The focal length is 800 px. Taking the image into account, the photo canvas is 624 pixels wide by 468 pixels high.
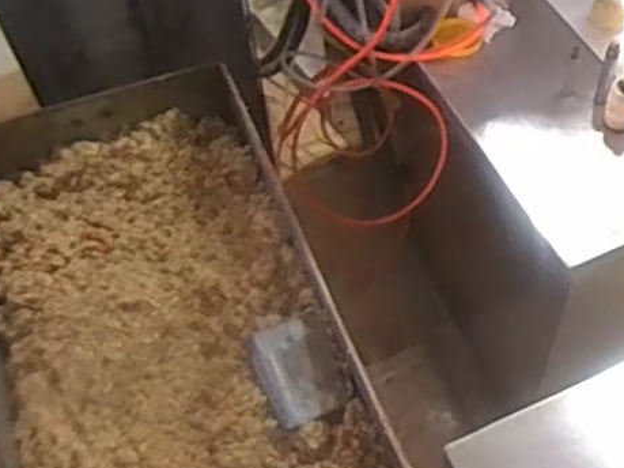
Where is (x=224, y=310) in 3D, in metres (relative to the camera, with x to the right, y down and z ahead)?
(-0.118, 0.109, 1.163)

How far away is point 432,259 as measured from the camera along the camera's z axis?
5.897 feet

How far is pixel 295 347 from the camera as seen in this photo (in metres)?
1.088

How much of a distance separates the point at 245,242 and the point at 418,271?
71.4cm

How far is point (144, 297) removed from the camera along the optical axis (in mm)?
1177

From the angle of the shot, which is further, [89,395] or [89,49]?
[89,49]

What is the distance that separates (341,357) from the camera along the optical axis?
42.14 inches

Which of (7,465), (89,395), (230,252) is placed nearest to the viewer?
(7,465)

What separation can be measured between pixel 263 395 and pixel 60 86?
0.961 m

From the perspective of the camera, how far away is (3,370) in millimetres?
1121

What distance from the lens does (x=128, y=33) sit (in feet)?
5.811

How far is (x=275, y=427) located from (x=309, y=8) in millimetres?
1164

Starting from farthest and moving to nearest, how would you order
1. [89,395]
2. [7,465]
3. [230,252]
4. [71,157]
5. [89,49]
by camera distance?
[89,49] > [71,157] > [230,252] > [89,395] > [7,465]

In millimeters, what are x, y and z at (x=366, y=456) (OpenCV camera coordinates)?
(70, 283, 1012)

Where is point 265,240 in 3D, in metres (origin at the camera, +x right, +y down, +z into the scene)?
(-0.063, 0.010, 1.200)

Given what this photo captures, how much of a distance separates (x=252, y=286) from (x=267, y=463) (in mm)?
259

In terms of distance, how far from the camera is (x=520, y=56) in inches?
50.92

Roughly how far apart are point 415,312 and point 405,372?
0.145 m

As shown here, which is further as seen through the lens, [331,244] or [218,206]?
[331,244]

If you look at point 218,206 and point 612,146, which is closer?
point 612,146

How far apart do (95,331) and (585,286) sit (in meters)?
0.683

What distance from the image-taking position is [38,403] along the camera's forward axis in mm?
1081

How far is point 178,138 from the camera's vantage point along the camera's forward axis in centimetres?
140.1
